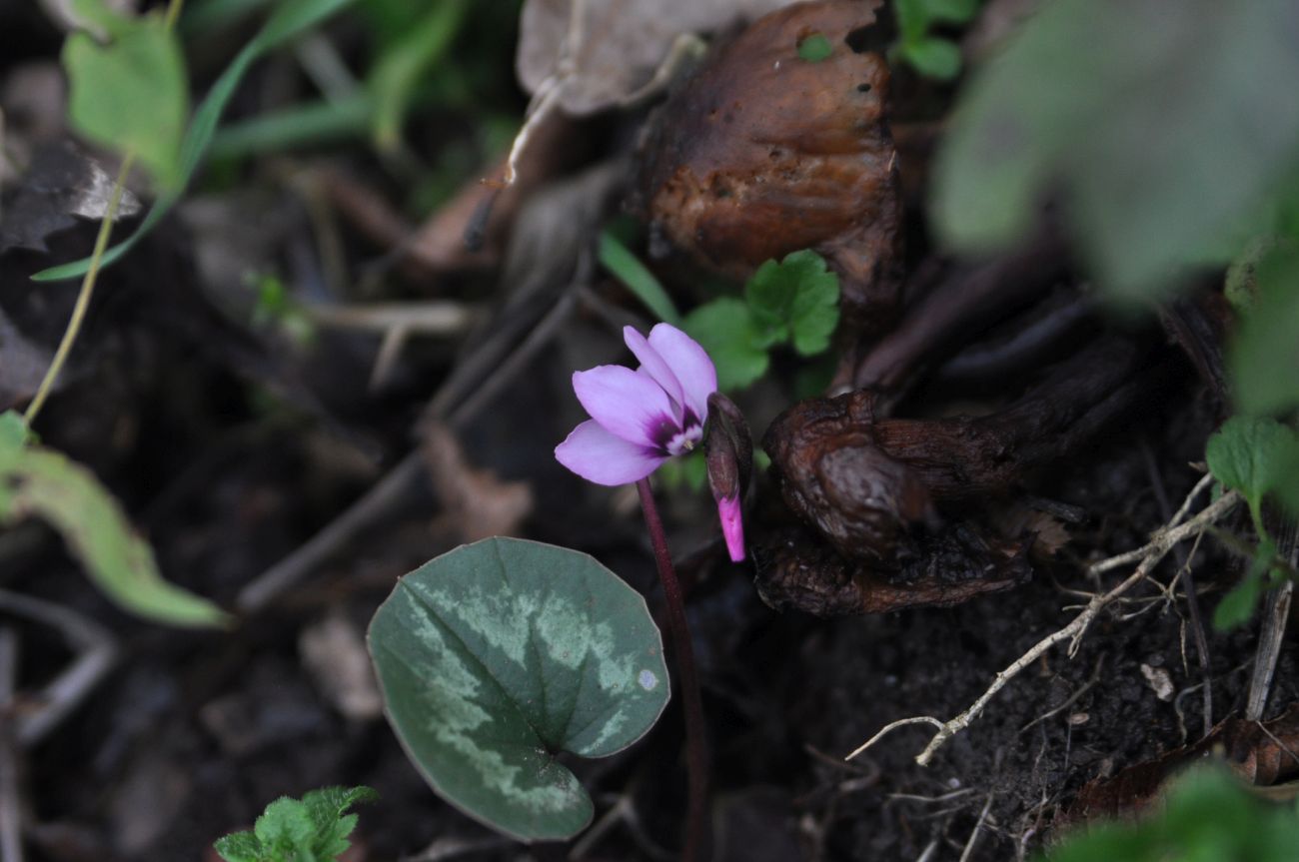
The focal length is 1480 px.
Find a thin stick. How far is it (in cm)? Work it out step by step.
Position in the image: (1079, 620)
Edges: (853, 753), (1232, 492)
Apparent span = sqrt((1232 - 853)**2 + (753 - 492)**2) = 460 px
Real span ~ 4.8 cm
Distance = focal length * real span / apparent span = 1480 * 4.8 / 460 = 15.4 cm
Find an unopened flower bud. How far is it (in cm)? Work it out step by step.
Position in the image: (727, 466)
Edges: (721, 394), (735, 561)
Apparent span = sqrt((735 - 721)**2 + (561 - 394)**2) = 168 px
Real span ~ 1.7 cm
Distance = focal length * real span / apparent span = 1480 * 1.7 / 168 = 15.0 cm
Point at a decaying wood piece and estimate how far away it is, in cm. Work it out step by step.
Position in the image: (938, 453)
Edges: (782, 496), (1164, 372)
Apparent span = sqrt((1164 - 782)**2 + (496 - 372)**2) = 402 px
Real span ~ 4.2 cm
Distance = focal length * real span / apparent span = 1480 * 4.2 / 402 = 15.5 cm
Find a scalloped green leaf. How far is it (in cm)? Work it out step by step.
Position in the image: (518, 676)
Edges: (466, 546), (575, 832)
Apparent span = sqrt((575 - 466)**2 + (832 - 546)**2) = 306 px
Real span ~ 3.2 cm
Distance = focal length * real span / apparent span = 1480 * 3.2 / 306 = 15.5 cm
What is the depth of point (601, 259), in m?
0.193
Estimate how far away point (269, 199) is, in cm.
24.2
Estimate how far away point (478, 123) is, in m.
0.246
